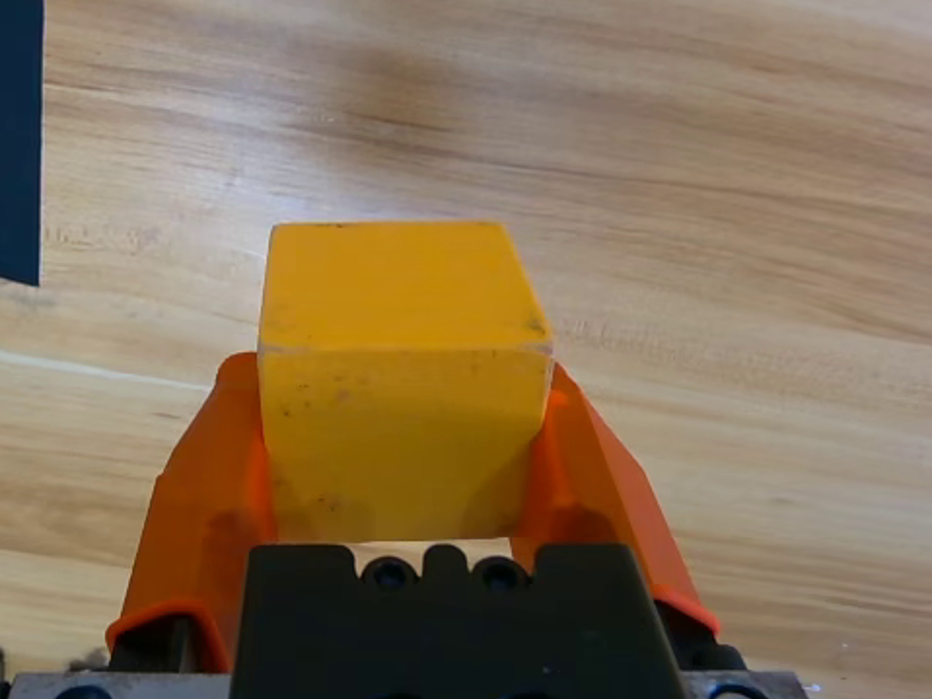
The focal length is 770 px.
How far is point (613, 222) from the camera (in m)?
0.245
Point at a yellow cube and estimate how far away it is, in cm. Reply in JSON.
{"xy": [397, 376], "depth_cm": 10.7}
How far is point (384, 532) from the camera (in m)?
0.126
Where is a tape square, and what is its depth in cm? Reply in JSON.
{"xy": [10, 108], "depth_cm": 23.2}
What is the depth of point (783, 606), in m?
0.316
